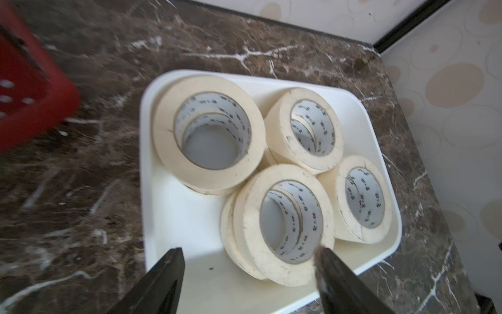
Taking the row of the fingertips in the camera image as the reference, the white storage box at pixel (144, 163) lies above it.
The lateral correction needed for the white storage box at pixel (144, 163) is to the left.
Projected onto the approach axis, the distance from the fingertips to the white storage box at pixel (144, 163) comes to 8 centimetres.
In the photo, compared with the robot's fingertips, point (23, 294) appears lower.
